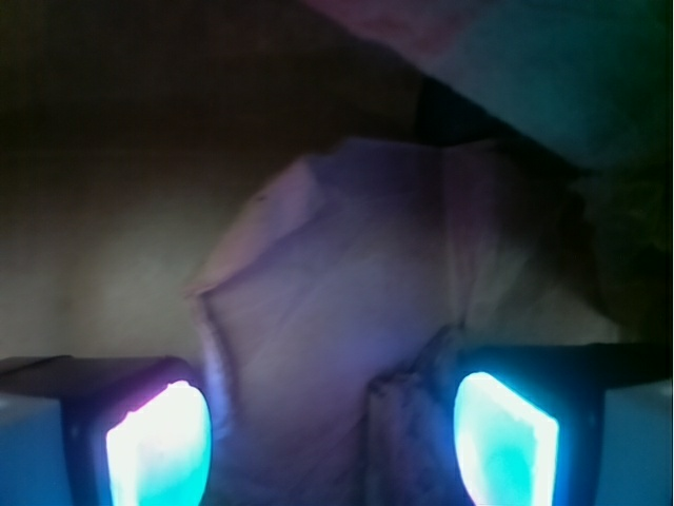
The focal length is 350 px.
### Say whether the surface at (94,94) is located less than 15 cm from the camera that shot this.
yes

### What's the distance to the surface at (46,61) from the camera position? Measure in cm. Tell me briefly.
The surface at (46,61) is at a depth of 7.4 cm.

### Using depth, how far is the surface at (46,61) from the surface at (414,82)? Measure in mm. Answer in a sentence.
The segment joining the surface at (46,61) and the surface at (414,82) has a length of 88 mm.

